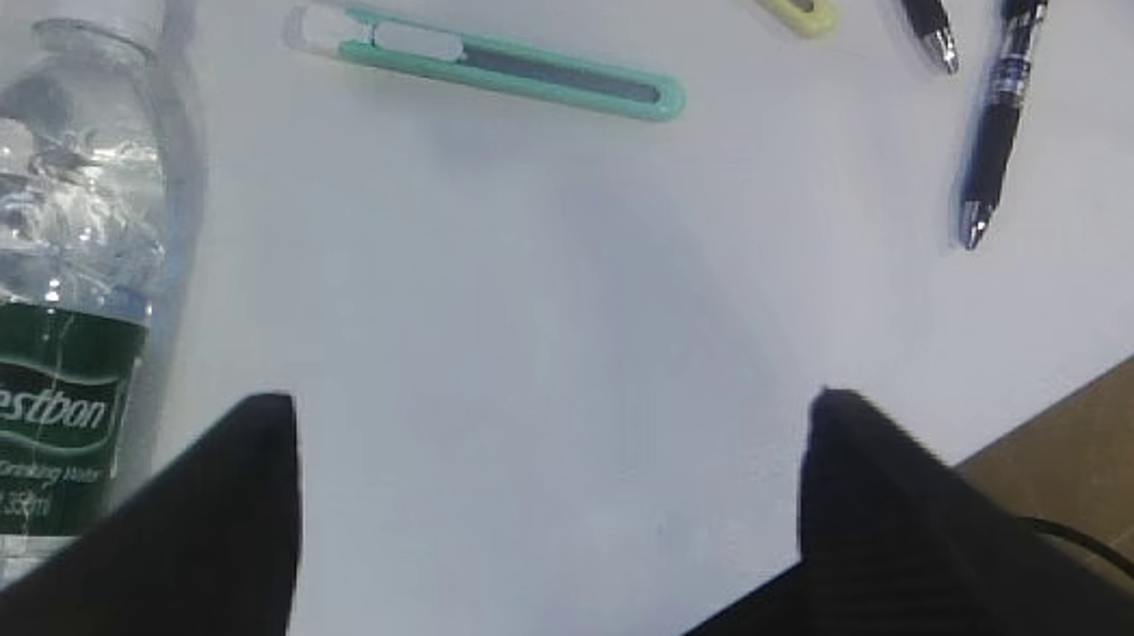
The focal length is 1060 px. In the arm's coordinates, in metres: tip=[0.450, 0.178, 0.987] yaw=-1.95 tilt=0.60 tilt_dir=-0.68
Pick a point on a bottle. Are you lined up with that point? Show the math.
Bottle: at (16, 332)
Spot straight below the gripper: (403, 428)
Error right in the image ≈ -0.099 m
Error up in the image ≈ 0.024 m
Image right, in the arm's axes = (cos(yaw), sin(yaw)) = (cos(-1.95), sin(-1.95)) = (-0.370, -0.929)
Image up, in the arm's axes = (-sin(yaw), cos(yaw)) = (0.929, -0.370)
Move = error right × image right + error up × image up = -0.099 × (-0.370, -0.929) + 0.024 × (0.929, -0.370) = (0.059, 0.083) m
New position = tip + move = (0.450, 0.178) + (0.059, 0.083) = (0.509, 0.261) m
Length of the move = √(0.059² + 0.083²) = 0.102 m
Lined up (within 0.02 m)? 0.102 ≥ 0.02, so no
